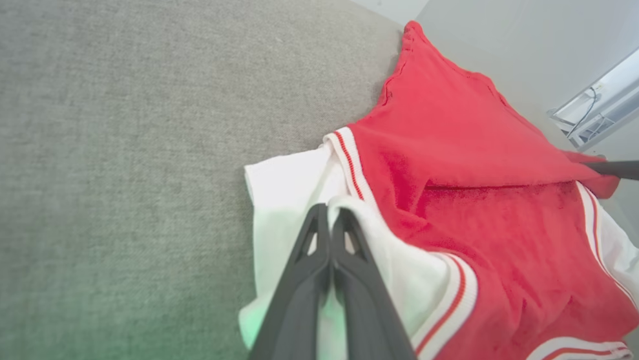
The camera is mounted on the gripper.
Between the spot at (219,174) and the spot at (500,207), the one closer to the camera is the spot at (219,174).
Between the spot at (39,70) and the spot at (517,256), the one closer to the camera is the spot at (39,70).
Between the spot at (354,95) and the spot at (71,276), the one closer to the camera is the spot at (71,276).
The vector from the spot at (500,207) to the spot at (219,174) has a length of eight inches.
Along the camera's viewing axis, the spot at (459,170) is eight inches out.
